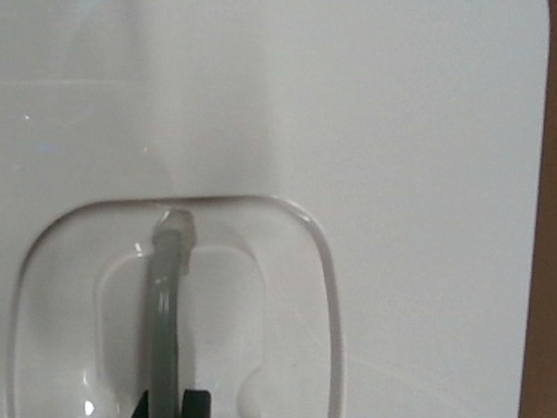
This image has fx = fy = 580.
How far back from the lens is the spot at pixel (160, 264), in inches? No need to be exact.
5
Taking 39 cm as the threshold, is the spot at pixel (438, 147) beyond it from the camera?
no
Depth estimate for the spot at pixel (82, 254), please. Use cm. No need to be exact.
15
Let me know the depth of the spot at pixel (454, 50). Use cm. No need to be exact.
16
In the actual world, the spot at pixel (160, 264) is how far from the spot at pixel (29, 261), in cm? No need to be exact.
5
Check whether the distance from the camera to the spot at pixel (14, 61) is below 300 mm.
yes
